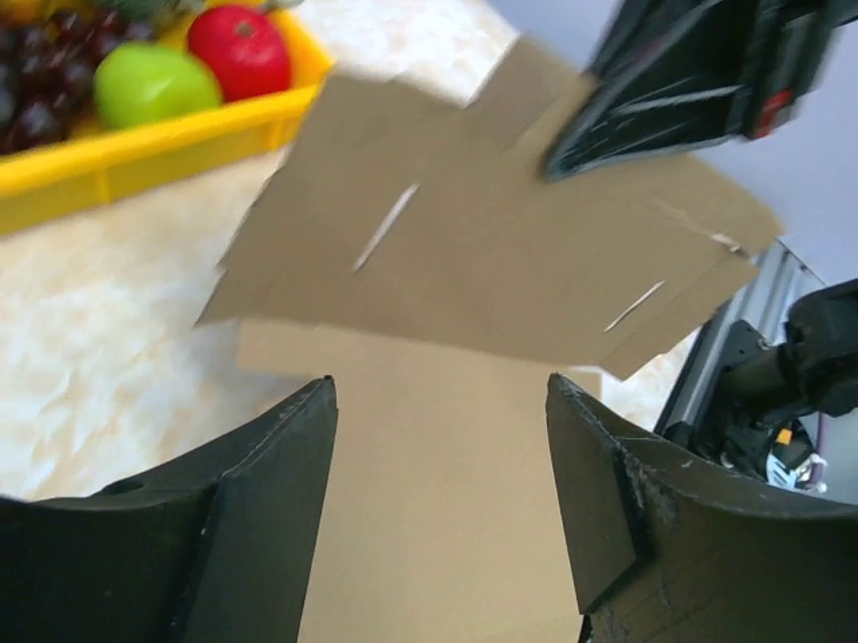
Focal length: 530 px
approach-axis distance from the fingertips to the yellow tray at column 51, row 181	147 millimeters
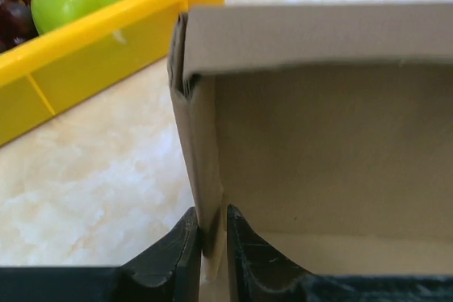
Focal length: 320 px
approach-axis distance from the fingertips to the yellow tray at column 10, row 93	83 millimeters
